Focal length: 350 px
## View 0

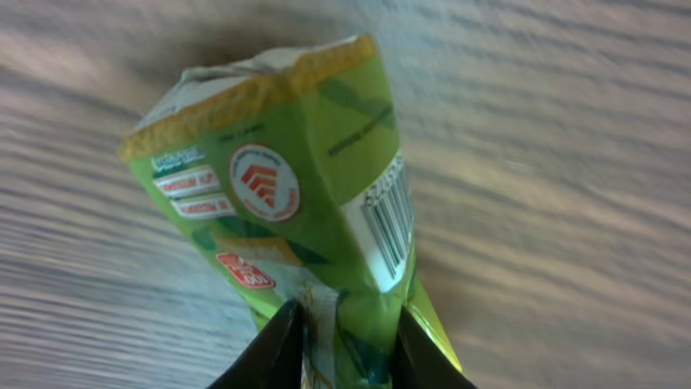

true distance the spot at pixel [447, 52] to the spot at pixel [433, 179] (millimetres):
41
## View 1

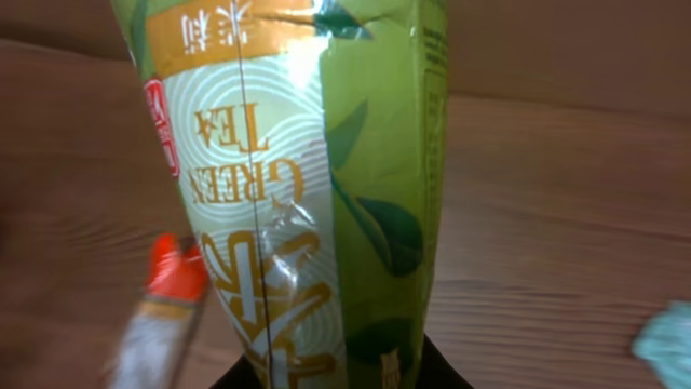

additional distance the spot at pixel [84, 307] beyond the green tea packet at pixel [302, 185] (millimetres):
356
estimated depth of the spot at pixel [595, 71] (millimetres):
412
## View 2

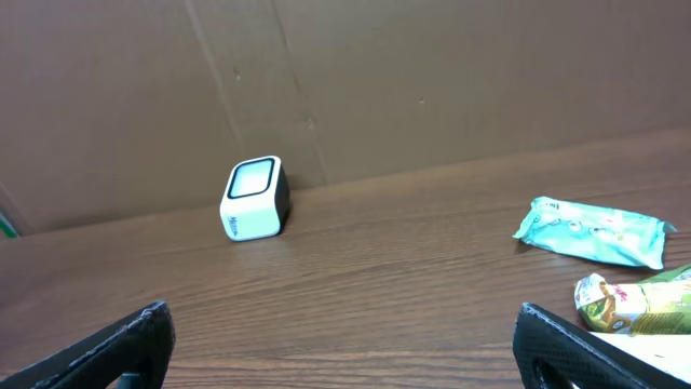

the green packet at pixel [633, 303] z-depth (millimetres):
239
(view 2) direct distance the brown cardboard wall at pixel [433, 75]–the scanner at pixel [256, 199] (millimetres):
330
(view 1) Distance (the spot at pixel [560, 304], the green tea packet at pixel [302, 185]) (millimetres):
432
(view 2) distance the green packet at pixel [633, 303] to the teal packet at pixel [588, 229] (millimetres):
106
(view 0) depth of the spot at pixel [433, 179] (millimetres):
119
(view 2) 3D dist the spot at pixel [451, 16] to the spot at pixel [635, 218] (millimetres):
348
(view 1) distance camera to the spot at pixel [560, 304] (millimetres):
384
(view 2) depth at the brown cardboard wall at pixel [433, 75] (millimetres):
541
